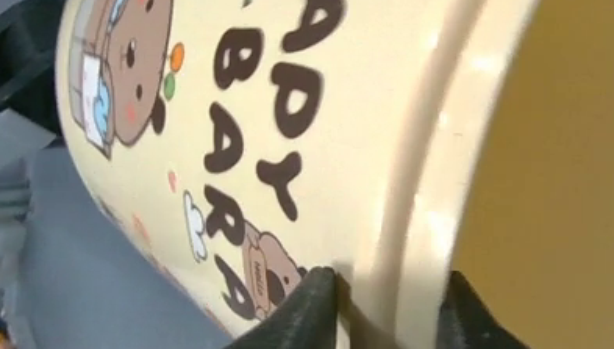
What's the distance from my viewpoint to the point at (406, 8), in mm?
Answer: The depth is 128 millimeters.
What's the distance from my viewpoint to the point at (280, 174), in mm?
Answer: The depth is 156 millimeters.
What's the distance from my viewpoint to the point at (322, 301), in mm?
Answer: The depth is 119 millimeters.
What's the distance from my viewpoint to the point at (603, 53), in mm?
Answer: The depth is 199 millimeters.
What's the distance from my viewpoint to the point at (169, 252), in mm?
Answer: The depth is 221 millimeters.
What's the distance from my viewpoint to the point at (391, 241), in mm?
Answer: The depth is 122 millimeters.
